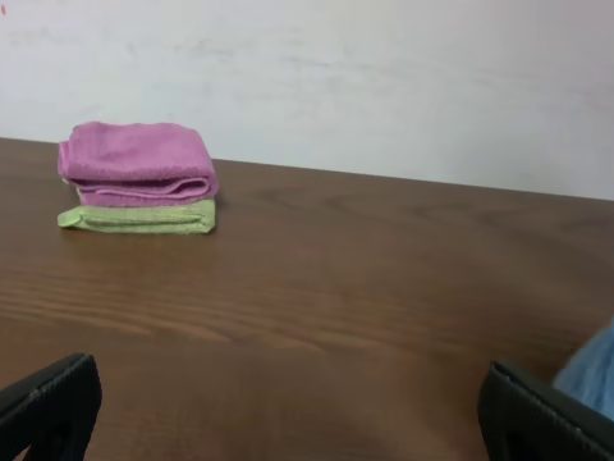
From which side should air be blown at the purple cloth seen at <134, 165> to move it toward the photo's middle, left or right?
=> Left.
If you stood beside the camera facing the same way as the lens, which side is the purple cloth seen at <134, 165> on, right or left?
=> Left.
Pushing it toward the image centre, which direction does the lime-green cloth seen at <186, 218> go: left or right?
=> Right.
